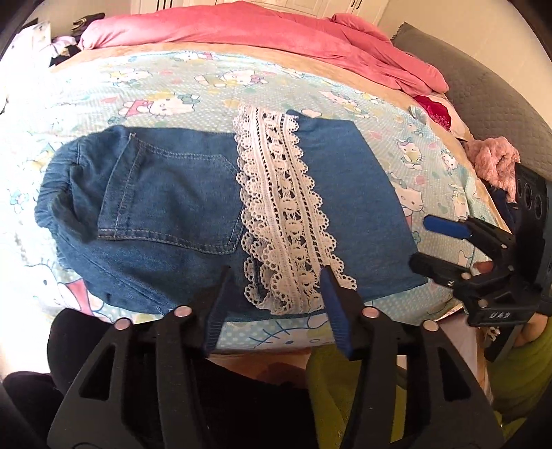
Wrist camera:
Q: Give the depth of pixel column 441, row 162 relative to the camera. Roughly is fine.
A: Roughly 0.39 m.
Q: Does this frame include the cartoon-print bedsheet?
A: Yes.
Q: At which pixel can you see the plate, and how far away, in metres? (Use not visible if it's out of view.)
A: not visible
